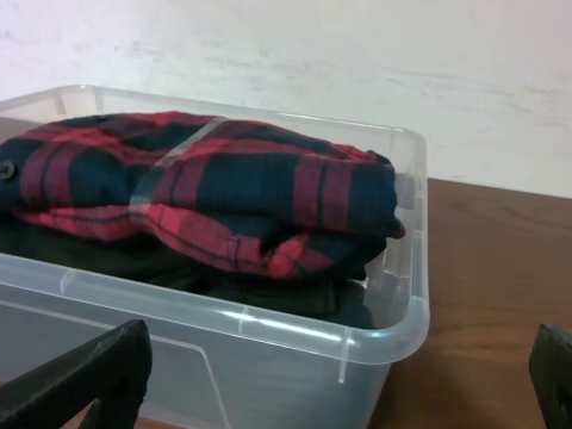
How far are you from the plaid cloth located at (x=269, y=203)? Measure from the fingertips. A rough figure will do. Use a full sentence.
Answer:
Right now, the plaid cloth located at (x=269, y=203) is 5 inches from the gripper tips.
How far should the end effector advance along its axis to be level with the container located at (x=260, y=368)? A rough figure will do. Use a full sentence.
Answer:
The forward distance from the fingertips along the gripper's axis to the container located at (x=260, y=368) is 3 inches.
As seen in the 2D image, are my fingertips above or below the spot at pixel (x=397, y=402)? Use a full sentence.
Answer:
The fingertips appear above the spot at pixel (x=397, y=402) in the 2D image.
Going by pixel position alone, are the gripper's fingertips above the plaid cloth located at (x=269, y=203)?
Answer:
No.
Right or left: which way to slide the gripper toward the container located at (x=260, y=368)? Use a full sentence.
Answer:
Horizontally, the container located at (x=260, y=368) is offset from the gripper to the left.
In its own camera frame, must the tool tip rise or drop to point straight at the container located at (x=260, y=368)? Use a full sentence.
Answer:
Per the wrist feed, pointing the jaws at the container located at (x=260, y=368) needs a move down.
